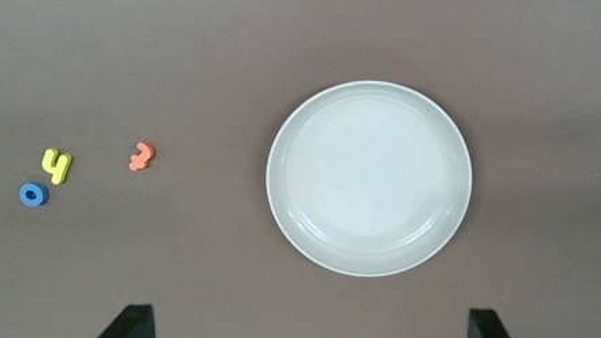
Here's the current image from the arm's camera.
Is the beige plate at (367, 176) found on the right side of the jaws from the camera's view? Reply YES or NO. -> YES
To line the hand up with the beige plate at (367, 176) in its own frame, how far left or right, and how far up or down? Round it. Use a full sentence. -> To center the beige plate at (367, 176) on the tool axis, the gripper moves 3 cm right and 3 cm down.
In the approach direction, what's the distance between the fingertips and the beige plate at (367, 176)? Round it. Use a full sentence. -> Along the gripper's pointing direction, the beige plate at (367, 176) lies ahead of the fingertips by 37 cm.
